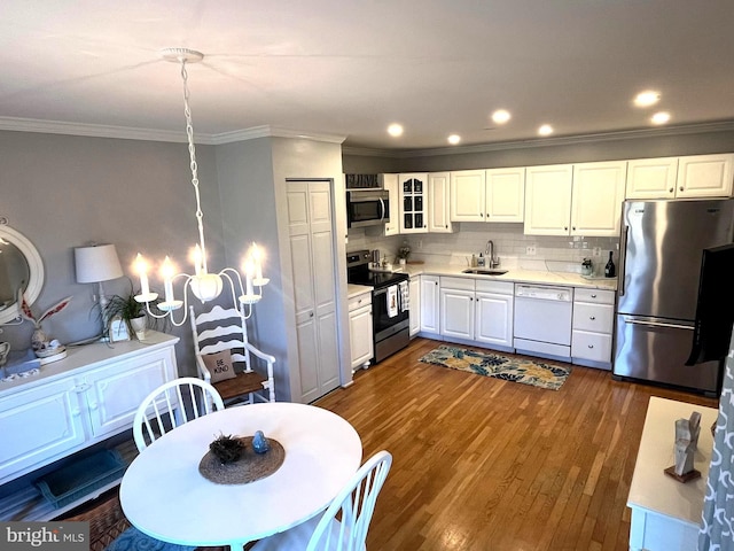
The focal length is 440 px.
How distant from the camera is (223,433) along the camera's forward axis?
2209 millimetres

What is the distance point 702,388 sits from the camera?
3.96 m

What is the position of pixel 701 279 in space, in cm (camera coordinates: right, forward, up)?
(128, 168, -2)

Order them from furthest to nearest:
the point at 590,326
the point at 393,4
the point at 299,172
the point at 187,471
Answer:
the point at 590,326 > the point at 299,172 > the point at 187,471 > the point at 393,4

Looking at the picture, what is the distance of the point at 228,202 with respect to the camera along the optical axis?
382 cm

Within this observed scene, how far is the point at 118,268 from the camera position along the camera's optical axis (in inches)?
121

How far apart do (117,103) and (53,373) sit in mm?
1592

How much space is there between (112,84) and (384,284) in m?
3.30

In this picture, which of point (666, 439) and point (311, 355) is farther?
point (311, 355)

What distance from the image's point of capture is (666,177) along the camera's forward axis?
4.11 m

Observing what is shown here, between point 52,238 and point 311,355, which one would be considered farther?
point 311,355

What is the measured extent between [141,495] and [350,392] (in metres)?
2.65

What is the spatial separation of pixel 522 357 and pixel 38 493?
4.44m

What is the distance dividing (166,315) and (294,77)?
2.33m

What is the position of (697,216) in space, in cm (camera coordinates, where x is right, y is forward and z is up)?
(277, 368, 49)

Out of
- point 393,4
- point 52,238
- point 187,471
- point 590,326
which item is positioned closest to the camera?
point 393,4

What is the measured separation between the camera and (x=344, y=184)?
432cm

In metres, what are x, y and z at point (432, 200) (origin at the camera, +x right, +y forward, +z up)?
(0.83, 5.53, 0.94)

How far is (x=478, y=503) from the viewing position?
107 inches

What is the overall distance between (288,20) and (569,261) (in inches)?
179

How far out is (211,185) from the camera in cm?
380

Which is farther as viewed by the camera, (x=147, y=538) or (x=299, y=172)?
(x=299, y=172)

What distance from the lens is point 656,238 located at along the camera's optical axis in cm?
387
